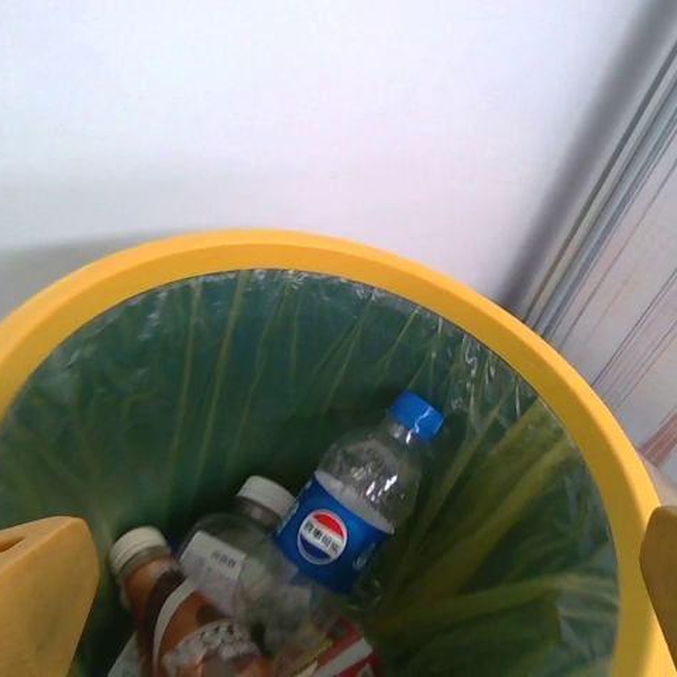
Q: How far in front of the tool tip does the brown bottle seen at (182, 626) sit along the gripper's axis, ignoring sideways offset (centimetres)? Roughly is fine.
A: 11 cm.
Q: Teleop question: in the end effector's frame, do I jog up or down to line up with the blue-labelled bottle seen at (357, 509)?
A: Down.
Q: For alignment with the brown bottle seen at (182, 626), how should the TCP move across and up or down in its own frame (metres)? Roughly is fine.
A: 0.09 m left; 0.18 m down.
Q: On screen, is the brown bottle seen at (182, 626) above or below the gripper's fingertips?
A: Below.
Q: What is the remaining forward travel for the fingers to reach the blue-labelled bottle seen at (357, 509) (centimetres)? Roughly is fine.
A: 16 cm.
